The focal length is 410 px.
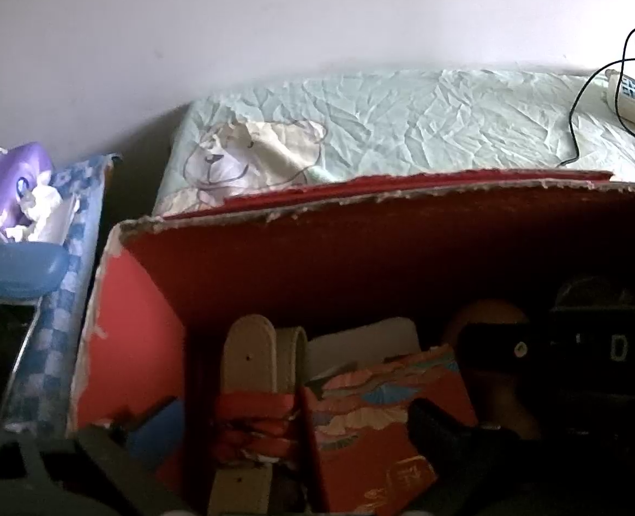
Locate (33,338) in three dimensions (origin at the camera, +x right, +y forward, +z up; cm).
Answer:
(-26.3, 30.5, -6.8)

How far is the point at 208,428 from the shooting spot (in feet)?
0.714

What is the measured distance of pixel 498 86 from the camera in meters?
0.483

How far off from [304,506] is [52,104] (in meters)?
0.613

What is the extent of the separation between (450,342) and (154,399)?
6.16 inches

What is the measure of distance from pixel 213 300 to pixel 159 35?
42.5 cm

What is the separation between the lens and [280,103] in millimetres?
480

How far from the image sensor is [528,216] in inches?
6.95

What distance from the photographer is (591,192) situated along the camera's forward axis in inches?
6.48

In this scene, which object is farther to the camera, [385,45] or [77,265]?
[385,45]

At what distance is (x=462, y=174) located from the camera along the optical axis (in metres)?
0.166

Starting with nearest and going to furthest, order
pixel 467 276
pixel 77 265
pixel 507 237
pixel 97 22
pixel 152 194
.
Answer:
pixel 507 237, pixel 467 276, pixel 77 265, pixel 97 22, pixel 152 194

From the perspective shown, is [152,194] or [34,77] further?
[152,194]

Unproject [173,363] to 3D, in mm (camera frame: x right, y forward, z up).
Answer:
(-78, 205, -56)

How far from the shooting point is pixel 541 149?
1.281 ft

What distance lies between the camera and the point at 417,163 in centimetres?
38.3

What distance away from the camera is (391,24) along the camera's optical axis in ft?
1.549

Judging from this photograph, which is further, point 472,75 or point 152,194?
point 152,194

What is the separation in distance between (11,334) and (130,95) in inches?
14.45

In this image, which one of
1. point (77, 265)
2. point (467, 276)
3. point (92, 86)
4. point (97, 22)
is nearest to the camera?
point (467, 276)

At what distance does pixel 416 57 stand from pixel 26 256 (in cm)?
54.2

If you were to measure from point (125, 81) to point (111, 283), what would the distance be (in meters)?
0.465

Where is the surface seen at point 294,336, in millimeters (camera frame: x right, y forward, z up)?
(-12, 219, -43)
